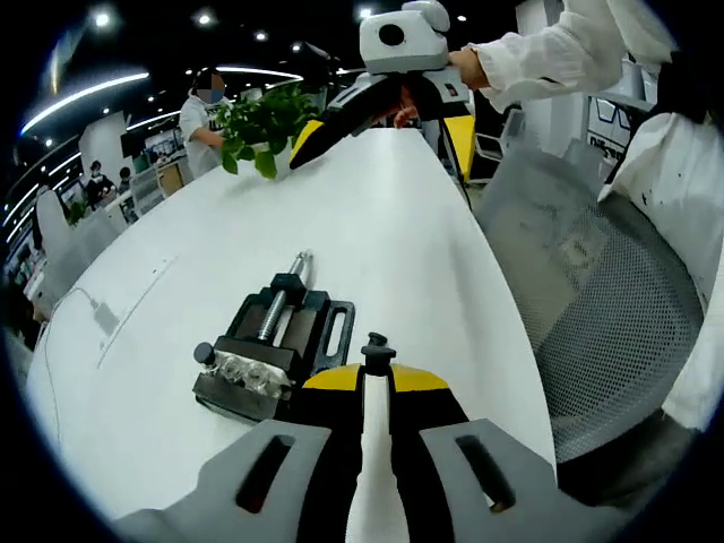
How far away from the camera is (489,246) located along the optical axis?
34.2 centimetres

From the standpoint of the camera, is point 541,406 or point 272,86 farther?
point 272,86

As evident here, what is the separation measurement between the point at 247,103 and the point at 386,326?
2.318 ft

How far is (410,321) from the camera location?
239mm

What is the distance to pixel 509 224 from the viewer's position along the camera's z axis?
1.051 ft

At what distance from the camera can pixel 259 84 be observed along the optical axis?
4216 millimetres

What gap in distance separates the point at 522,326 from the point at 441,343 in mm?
98

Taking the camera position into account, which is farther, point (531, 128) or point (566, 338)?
point (531, 128)

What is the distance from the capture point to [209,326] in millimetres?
237

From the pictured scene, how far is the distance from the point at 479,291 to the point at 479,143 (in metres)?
2.356

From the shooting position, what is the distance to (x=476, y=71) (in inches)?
7.59

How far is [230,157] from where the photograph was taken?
0.560m

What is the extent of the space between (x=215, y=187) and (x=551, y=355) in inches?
41.46

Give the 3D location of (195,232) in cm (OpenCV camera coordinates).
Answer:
(-41.4, -7.5, 45.1)

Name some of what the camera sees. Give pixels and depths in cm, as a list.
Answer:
- vise (284, 337): 20.1 cm

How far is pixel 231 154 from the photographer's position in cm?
55.9

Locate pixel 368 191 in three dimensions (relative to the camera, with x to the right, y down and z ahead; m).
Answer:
(-0.005, -0.168, 0.535)

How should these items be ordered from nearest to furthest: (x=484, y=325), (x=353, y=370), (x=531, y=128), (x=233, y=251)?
1. (x=353, y=370)
2. (x=484, y=325)
3. (x=233, y=251)
4. (x=531, y=128)
